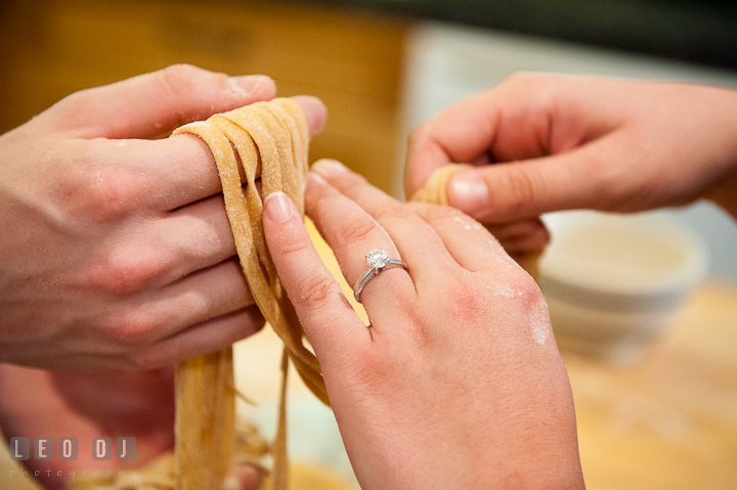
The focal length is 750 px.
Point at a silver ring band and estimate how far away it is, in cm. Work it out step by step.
Pixel: (375, 268)
Opposite edges: (353, 291), (388, 256)
Apparent span = √((388 - 353)² + (291 - 256)²) = 49 px
Physical span ≈ 1.3 cm
Distance from the camera = focal length × physical span / apparent span = 750 × 1.3 / 49 = 19.9 cm
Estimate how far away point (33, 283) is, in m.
0.20
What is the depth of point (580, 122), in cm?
26.5
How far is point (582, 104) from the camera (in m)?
0.26
